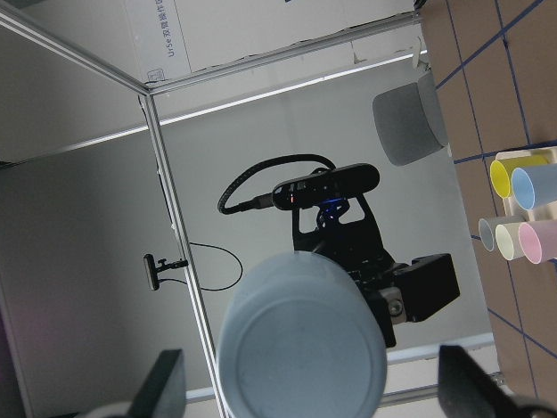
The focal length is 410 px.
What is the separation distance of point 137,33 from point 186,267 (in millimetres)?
1808

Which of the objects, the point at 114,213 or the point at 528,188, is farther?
the point at 114,213

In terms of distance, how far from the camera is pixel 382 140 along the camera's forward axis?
214.1 cm

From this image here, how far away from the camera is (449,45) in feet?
3.65

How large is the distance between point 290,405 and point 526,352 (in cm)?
112.9

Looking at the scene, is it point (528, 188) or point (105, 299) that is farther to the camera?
point (105, 299)

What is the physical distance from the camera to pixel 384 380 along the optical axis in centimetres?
22.6

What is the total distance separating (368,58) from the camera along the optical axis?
2.38 metres

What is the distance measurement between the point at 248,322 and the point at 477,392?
0.13 metres

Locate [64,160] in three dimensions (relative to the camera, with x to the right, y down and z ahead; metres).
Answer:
(-1.352, -0.305, 2.616)

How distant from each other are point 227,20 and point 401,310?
2.54 meters

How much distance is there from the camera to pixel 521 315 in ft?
3.53

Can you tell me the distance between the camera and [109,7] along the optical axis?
8.414ft

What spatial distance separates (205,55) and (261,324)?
2.52 m

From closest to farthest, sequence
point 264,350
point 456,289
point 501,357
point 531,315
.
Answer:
point 264,350
point 456,289
point 531,315
point 501,357

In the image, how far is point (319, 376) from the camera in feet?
0.74

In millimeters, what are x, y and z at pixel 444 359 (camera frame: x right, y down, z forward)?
(56, 51, 140)

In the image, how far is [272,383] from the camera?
0.23 metres

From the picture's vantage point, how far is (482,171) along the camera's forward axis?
3.613 feet

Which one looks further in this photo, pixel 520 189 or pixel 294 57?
pixel 294 57

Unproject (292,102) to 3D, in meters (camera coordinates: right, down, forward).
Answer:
(0.084, -0.631, 2.441)

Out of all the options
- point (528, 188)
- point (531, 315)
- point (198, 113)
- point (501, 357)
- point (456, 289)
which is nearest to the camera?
point (456, 289)

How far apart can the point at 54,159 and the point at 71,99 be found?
0.40 m
